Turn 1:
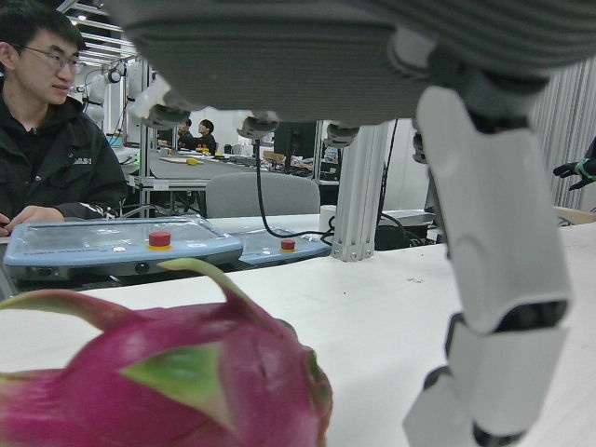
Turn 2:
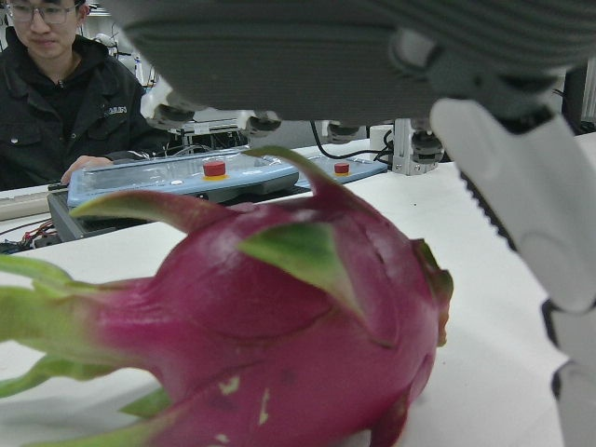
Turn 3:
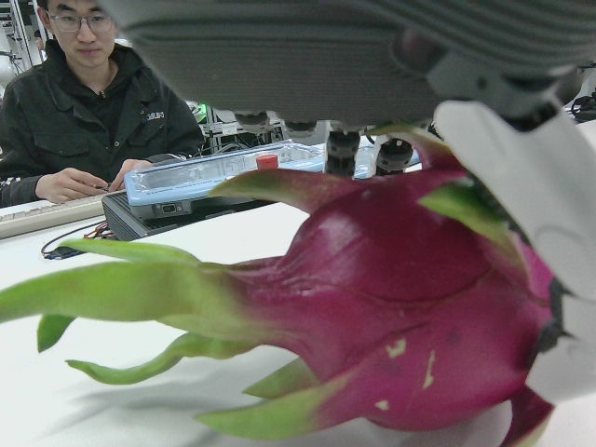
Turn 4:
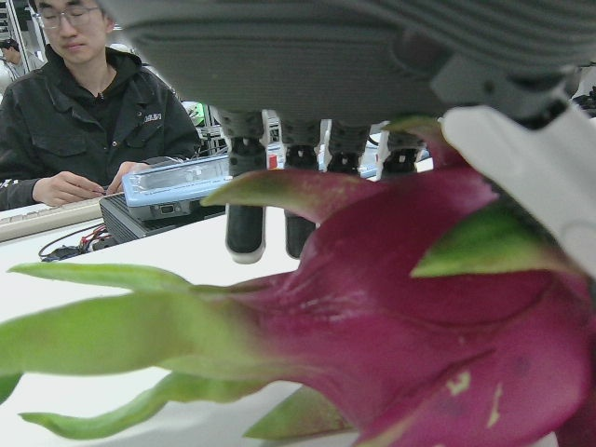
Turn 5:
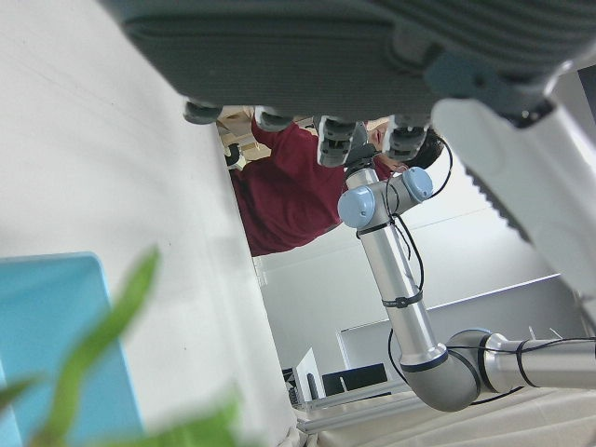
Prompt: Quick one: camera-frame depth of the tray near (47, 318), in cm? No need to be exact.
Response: about 36 cm

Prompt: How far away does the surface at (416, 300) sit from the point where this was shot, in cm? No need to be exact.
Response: about 81 cm

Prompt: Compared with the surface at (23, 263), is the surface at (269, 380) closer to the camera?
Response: no

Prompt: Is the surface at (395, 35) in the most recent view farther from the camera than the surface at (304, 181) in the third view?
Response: no

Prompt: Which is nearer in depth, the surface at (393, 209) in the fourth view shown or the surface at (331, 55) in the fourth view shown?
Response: the surface at (331, 55) in the fourth view shown

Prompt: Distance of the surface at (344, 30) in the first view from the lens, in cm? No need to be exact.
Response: about 8 cm

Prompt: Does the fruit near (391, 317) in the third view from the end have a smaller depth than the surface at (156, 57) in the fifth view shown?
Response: no

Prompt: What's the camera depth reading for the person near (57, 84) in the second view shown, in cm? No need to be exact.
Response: about 103 cm

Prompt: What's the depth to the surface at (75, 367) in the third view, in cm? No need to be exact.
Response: about 20 cm

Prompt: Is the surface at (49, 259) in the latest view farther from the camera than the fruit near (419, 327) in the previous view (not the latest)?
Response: yes

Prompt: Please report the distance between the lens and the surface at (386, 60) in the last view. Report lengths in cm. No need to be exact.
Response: about 9 cm

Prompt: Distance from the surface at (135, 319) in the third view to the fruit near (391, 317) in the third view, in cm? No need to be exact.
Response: about 8 cm

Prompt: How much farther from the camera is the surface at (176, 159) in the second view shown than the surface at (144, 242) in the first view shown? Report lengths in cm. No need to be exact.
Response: 10 cm

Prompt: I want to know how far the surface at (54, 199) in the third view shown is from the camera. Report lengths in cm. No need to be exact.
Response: about 90 cm

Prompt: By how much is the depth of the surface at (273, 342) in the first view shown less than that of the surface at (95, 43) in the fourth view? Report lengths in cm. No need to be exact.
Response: 80 cm

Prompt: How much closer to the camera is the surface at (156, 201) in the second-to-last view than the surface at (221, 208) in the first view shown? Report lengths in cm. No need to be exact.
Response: 89 cm

